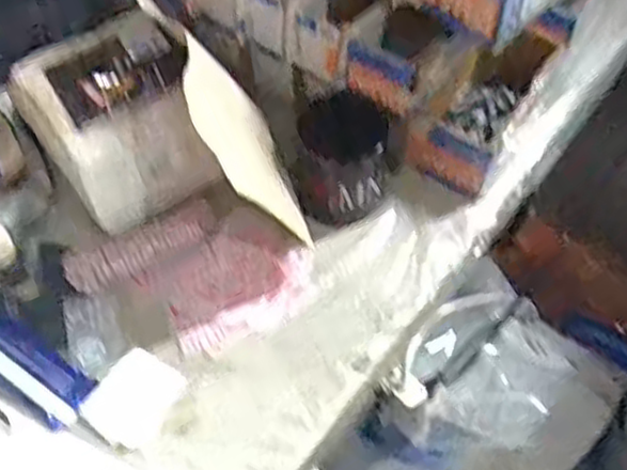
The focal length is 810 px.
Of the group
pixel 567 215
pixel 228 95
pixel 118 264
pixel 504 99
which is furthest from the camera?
pixel 567 215

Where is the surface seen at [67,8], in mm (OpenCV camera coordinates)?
(-224, -207, 741)

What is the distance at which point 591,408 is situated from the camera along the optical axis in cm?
81.0

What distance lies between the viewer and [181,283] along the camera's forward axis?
28.03 inches

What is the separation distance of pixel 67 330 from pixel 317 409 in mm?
220

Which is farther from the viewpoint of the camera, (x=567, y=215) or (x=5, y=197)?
(x=567, y=215)

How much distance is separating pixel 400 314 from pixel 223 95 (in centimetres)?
23.9

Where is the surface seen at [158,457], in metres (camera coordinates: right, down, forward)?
(-0.122, 0.176, 0.638)

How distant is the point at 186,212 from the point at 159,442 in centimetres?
20.8

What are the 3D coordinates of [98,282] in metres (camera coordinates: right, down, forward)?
(-0.185, 0.041, 0.698)

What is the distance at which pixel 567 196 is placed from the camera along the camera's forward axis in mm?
1441

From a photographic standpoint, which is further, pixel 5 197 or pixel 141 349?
pixel 5 197

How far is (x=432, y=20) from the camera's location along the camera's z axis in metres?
0.658

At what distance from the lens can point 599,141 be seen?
1342 millimetres

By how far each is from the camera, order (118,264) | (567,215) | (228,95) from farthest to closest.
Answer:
(567,215) → (118,264) → (228,95)

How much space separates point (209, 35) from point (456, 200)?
0.292 m

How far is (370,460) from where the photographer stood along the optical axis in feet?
2.642

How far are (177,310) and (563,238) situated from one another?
3.233ft

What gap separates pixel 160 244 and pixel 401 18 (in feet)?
0.938

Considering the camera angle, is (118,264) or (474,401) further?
(474,401)

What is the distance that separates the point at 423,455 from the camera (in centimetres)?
80.9

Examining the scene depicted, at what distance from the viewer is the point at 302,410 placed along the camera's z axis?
644 mm

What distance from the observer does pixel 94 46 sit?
2.324 ft
